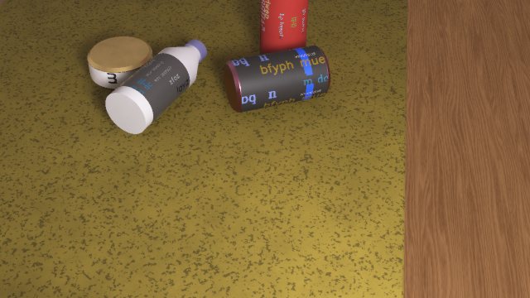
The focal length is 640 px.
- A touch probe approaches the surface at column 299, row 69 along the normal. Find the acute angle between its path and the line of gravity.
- Approximately 44°
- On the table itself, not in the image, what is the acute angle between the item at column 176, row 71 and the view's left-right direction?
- Approximately 63°
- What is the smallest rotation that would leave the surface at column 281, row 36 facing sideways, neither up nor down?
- Approximately 0°
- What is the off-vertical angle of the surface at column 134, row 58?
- Approximately 90°
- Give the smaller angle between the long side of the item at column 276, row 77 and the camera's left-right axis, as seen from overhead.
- Approximately 19°
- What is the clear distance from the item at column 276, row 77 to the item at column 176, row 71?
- Approximately 0.037 m
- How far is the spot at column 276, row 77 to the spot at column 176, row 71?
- Approximately 0.124 m
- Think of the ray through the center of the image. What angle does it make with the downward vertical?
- Approximately 49°
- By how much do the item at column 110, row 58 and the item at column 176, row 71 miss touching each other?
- Approximately 0.010 m
